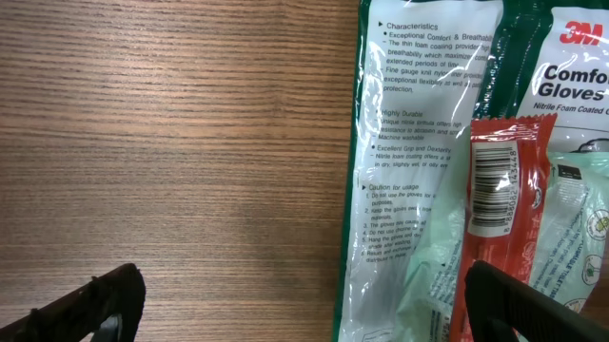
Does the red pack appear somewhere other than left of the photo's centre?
yes
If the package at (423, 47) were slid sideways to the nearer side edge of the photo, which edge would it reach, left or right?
right
